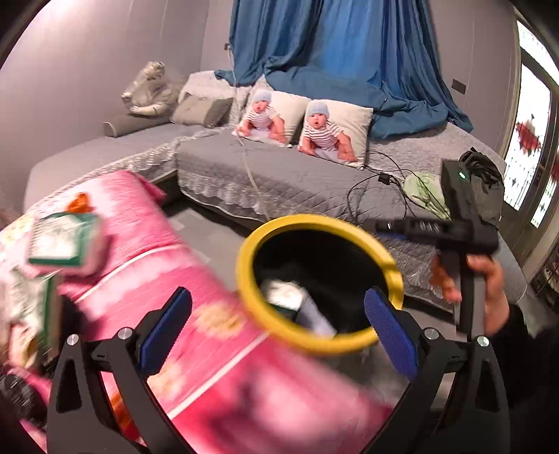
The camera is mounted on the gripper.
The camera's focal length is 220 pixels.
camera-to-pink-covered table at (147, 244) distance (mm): 259
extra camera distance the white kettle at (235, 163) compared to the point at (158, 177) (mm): not in frame
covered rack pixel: covered rack not found
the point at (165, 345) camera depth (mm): 74
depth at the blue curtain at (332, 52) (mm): 1182
